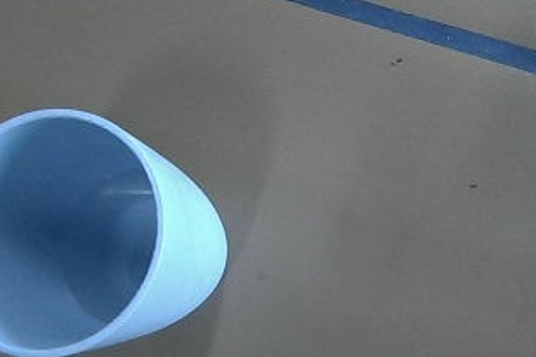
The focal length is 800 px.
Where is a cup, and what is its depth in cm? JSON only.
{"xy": [77, 245], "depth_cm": 32.8}
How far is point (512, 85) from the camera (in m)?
0.34
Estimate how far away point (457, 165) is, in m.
0.34
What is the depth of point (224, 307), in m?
0.35
